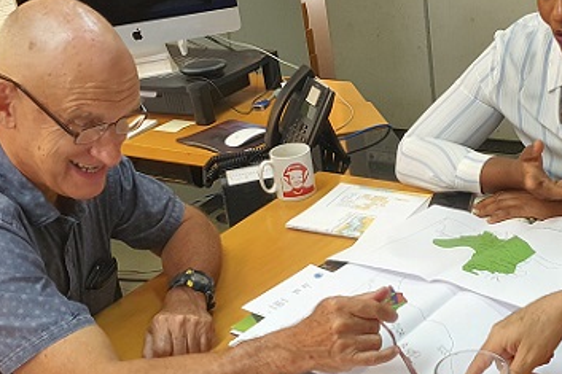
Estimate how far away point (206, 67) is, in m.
2.26
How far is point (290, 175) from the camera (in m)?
1.73
